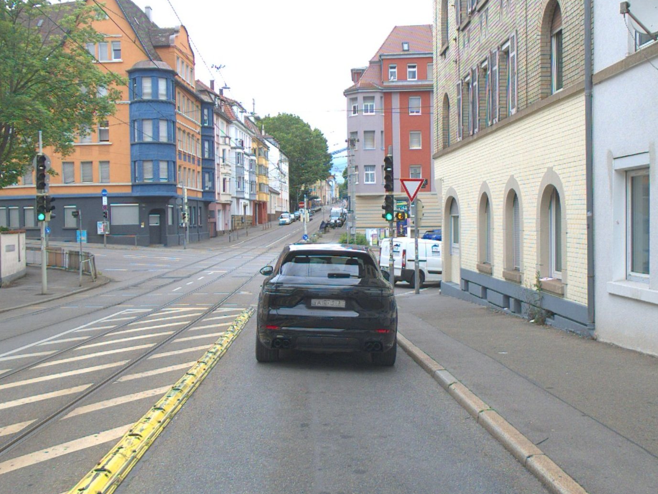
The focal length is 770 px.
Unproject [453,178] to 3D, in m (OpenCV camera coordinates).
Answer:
(3.84, -2.02, 23.87)

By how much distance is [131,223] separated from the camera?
6669 cm

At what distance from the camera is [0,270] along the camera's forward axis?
101ft

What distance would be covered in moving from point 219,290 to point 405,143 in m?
54.0

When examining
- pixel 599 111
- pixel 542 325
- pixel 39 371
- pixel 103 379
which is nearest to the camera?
pixel 103 379

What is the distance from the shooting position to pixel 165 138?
6600 centimetres

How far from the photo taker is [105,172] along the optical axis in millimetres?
66675

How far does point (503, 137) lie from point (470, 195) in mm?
3704

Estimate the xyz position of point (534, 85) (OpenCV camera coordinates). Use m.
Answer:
(4.11, -3.08, 15.42)

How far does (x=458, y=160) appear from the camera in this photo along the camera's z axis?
23.0 metres

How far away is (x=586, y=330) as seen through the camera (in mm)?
12547

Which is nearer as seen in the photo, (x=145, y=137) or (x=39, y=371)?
(x=39, y=371)

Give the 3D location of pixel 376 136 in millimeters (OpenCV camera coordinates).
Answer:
(4850, -10682, 77953)

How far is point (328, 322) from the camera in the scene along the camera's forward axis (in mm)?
9825

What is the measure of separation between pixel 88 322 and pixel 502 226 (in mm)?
9582

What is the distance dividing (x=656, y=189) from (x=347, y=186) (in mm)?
69561

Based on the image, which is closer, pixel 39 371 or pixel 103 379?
pixel 103 379

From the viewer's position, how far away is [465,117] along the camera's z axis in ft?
72.1

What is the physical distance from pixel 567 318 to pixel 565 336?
0.66m

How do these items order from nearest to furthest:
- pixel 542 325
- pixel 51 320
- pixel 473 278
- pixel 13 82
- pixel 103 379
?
pixel 103 379 < pixel 542 325 < pixel 51 320 < pixel 473 278 < pixel 13 82

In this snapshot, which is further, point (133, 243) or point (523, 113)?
point (133, 243)

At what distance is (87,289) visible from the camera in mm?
27930

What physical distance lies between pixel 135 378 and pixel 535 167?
9.35m
